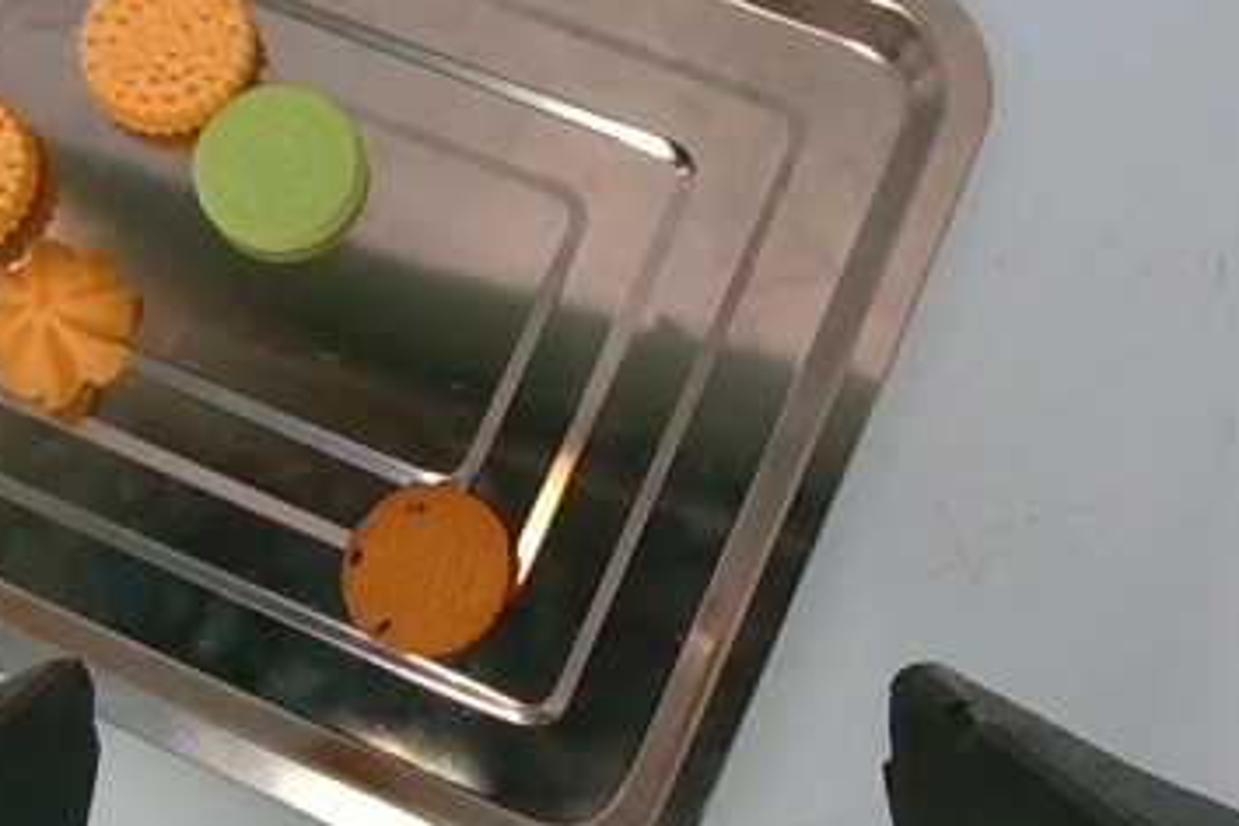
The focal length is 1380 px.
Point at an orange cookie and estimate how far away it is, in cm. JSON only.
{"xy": [428, 572], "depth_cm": 33.8}
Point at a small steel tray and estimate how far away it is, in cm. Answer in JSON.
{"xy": [677, 127], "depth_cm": 36.0}
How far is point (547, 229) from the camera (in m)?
0.36
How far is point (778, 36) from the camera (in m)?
0.36
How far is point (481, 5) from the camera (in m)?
0.37
